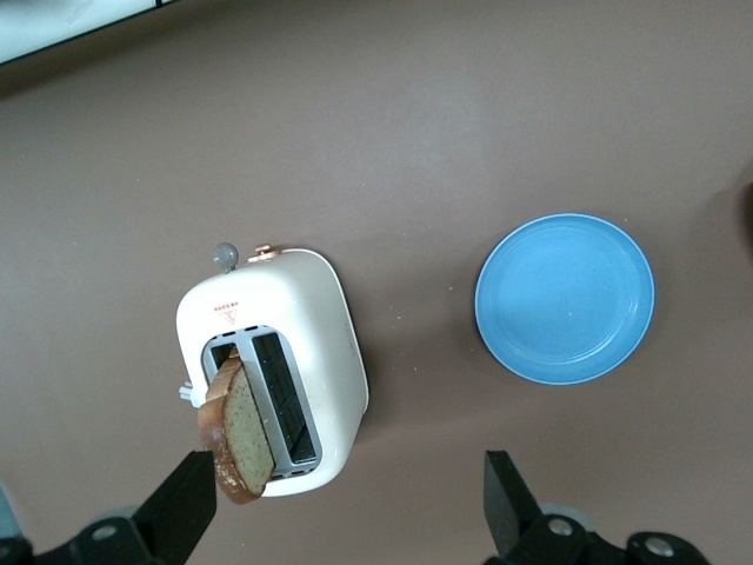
Operator: Which of the two, the toaster at pixel x=278, y=308 or the blue plate at pixel x=566, y=285, is closer to the fingers of the gripper?
Robot: The toaster.
Operator: How far do the fingertips need to slide left or right to match up with the bread slice at pixel x=231, y=426 (centimetres)?
Robot: 11.1 centimetres to the left.
Operator: Along the approach axis, how far is the bread slice at pixel x=231, y=426 ahead of the jaws (centimetres)?
Robot: 19.7 centimetres.
